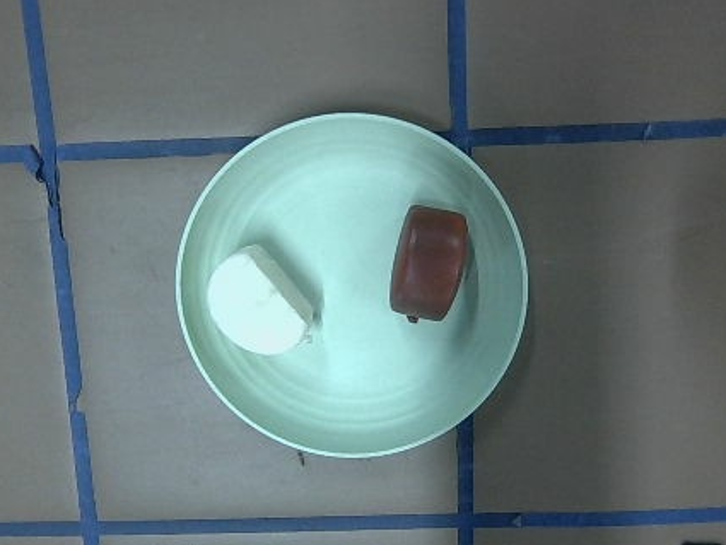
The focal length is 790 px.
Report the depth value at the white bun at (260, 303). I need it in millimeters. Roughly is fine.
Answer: The picture puts the white bun at (260, 303) at a depth of 436 mm.
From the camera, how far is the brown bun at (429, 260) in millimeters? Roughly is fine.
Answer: Looking through the camera, the brown bun at (429, 260) is about 427 mm away.
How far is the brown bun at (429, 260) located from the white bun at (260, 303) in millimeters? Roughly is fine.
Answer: Taking depth into account, the brown bun at (429, 260) and the white bun at (260, 303) are 96 mm apart.
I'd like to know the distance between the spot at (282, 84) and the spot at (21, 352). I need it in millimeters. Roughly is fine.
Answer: A straight line from the spot at (282, 84) to the spot at (21, 352) would be 229 mm long.
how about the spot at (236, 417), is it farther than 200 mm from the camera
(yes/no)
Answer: yes
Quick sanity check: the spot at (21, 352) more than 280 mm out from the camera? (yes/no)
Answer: yes
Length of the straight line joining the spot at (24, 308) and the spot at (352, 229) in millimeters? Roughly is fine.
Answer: A string stretched from the spot at (24, 308) to the spot at (352, 229) would measure 206 mm.
